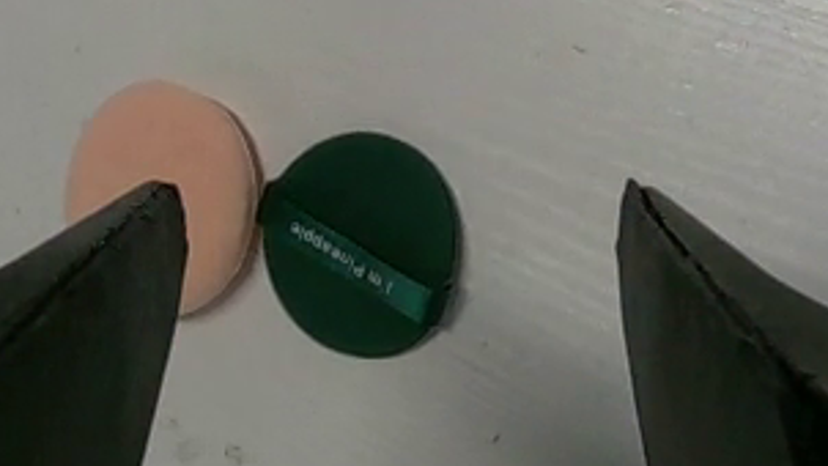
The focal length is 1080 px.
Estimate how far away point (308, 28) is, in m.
0.265
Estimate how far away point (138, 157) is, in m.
0.277
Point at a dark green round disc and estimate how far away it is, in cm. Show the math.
Location: (363, 231)
Endpoints: (360, 132), (360, 354)
Size in the image = 354 - 132 = 222 px
Actual size ≈ 5.2 cm
Distance from the camera = focal length × actual size / size in the image = 1080 × 5.2 / 222 = 25.3 cm
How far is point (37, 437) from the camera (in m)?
0.097
